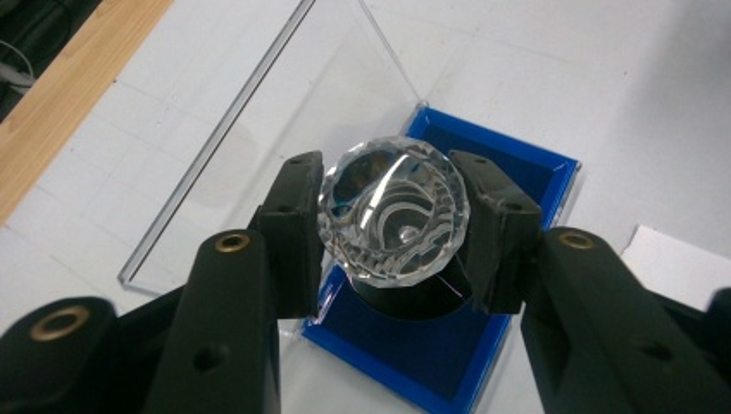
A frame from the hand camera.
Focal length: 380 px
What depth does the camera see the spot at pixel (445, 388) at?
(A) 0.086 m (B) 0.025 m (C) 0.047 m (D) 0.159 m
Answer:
D
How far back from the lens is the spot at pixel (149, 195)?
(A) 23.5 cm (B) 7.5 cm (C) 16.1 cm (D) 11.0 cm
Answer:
A
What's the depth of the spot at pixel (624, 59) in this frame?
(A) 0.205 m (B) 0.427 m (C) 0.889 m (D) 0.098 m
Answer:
A
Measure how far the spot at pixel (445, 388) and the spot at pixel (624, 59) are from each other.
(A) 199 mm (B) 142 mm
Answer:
A
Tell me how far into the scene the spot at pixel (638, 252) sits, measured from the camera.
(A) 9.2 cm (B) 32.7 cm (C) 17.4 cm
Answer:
C
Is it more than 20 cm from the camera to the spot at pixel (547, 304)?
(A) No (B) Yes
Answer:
A
